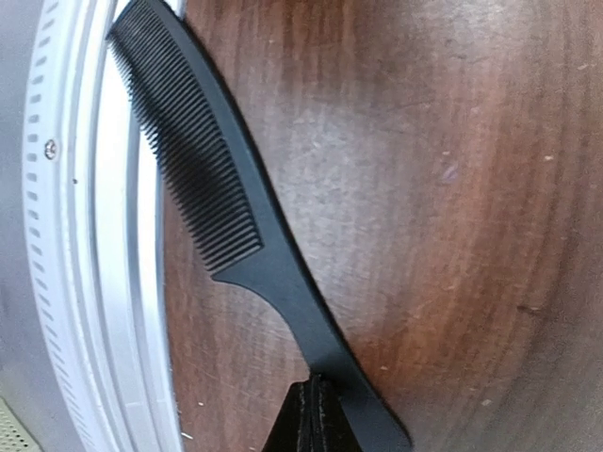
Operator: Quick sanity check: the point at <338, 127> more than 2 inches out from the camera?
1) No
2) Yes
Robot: 2
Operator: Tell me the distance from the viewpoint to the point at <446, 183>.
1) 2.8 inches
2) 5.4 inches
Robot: 1
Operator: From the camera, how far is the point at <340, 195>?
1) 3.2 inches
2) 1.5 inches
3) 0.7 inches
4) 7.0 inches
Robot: 1
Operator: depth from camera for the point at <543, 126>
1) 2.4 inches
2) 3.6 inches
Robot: 1
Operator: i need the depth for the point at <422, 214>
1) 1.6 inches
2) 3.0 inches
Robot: 2
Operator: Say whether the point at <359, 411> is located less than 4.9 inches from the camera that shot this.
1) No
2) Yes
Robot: 2
